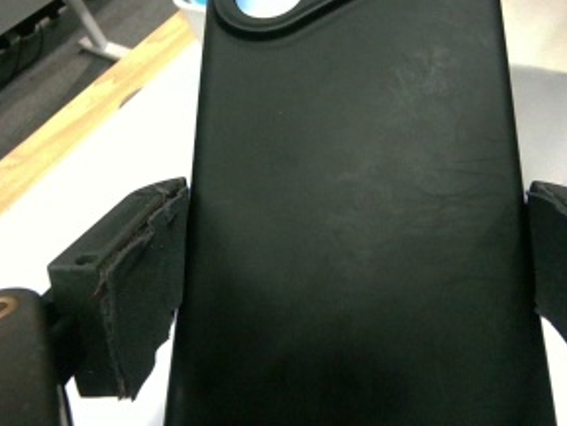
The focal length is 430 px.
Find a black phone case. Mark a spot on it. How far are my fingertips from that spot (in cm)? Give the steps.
Where the fingertips would meet: at (352, 219), depth ≈ 11.4 cm
Black phone case: at (358, 322), depth ≈ 8.5 cm
Forward = object depth − fingertip depth = 8.5 − 11.4 = -2.9 cm
Right of the fingertips ≈ -0.1 cm
Down from the fingertips ≈ 1.9 cm
Distance = √(forward² + right² + down²) = √((-2.9)² + (-0.1)² + 1.9²) = 3.5 cm
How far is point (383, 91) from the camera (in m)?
0.096
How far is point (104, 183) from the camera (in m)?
0.331
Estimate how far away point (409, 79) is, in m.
0.097
